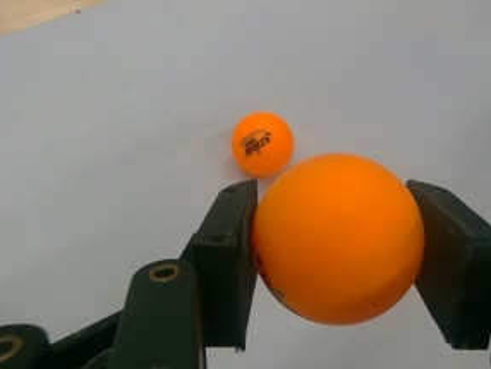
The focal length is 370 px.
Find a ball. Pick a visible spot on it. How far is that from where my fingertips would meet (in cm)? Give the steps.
Where the fingertips would meet: at (326, 212), depth: about 11.2 cm
Ball: at (261, 139), depth: about 22.0 cm
Ahead = object depth - fingertip depth = 22.0 - 11.2 = 10.8 cm
Right of the fingertips: about -2.9 cm
Down from the fingertips: about -4.1 cm
Total distance = sqrt(ahead^2 + right^2 + down^2) = sqrt(10.8^2 + (-2.9)^2 + (-4.1)^2) = 11.9 cm
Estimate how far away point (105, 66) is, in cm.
27.6
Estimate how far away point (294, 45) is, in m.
0.323
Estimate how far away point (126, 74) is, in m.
0.276
